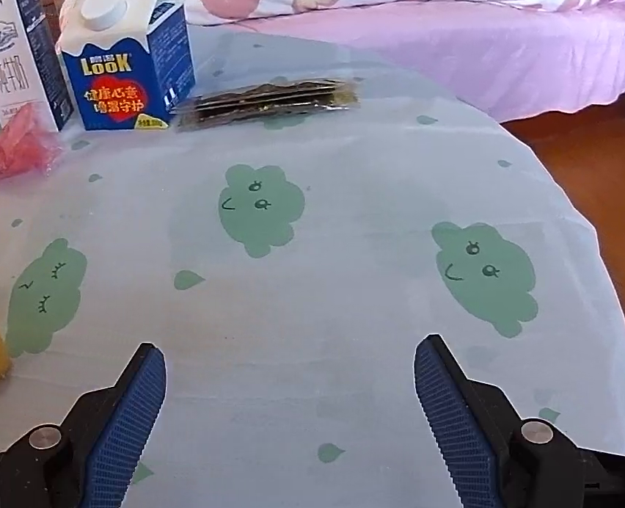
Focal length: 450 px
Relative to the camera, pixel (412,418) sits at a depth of 15.5 cm.
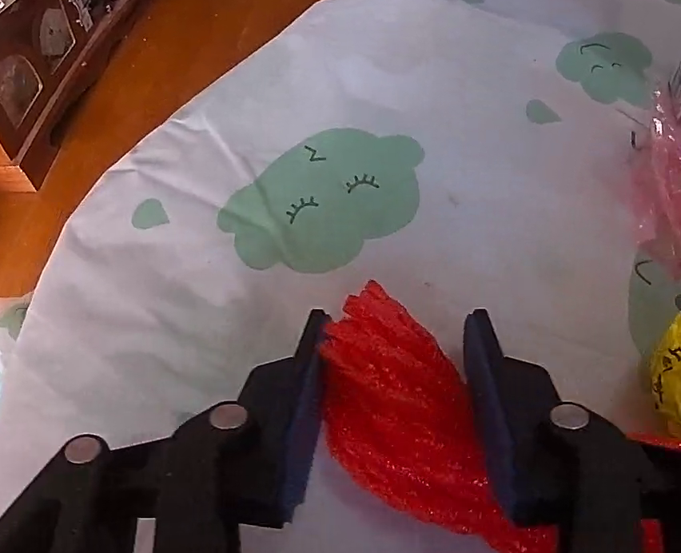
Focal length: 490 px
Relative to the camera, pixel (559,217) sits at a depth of 14.9 cm.
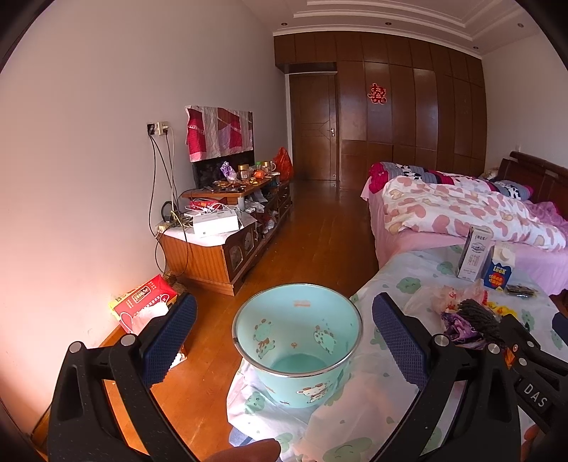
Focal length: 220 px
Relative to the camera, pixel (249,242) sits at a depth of 145.6 cm.
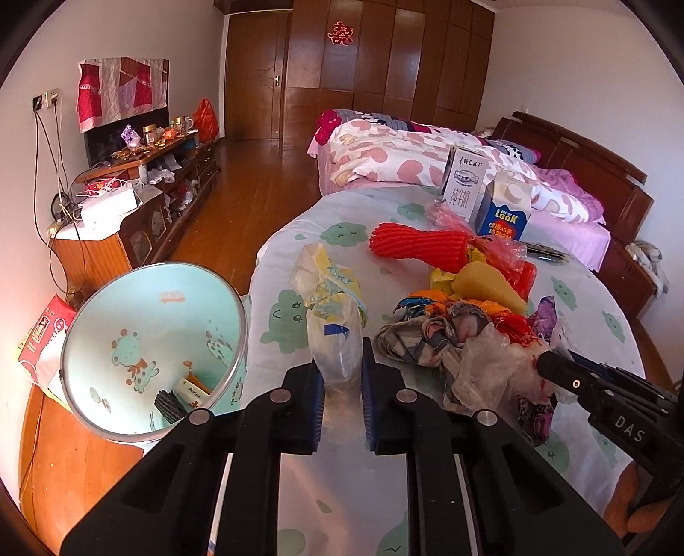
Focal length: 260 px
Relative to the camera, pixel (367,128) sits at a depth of 119.7 cm.
